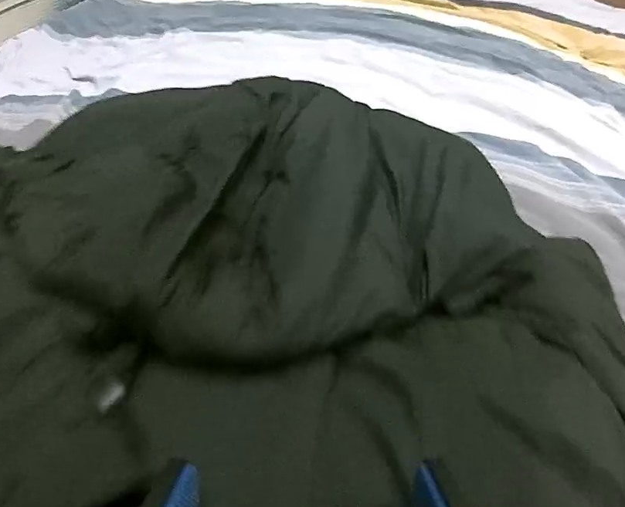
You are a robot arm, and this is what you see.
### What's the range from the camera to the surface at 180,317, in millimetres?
167

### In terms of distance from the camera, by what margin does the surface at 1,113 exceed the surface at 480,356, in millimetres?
404

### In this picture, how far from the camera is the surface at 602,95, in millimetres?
731

